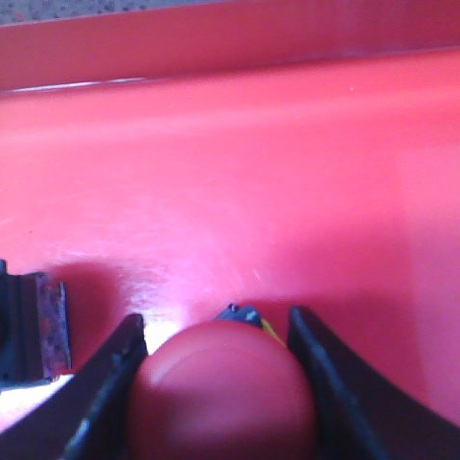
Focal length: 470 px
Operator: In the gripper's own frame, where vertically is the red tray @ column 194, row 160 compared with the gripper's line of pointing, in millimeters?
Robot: 28 up
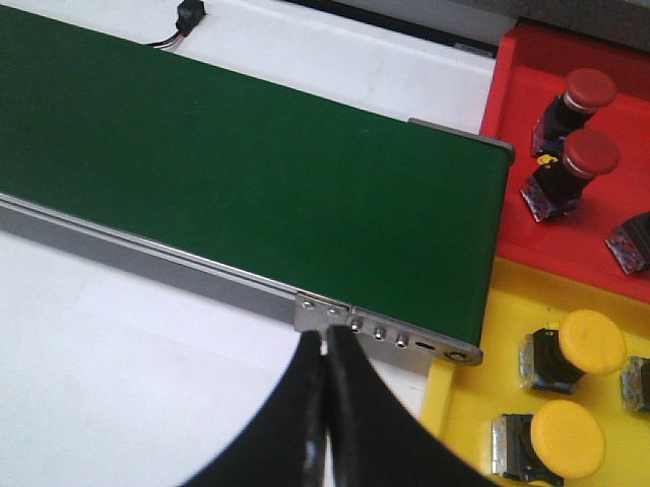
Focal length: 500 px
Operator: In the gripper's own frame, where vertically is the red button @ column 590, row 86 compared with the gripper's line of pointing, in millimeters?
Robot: 40 up
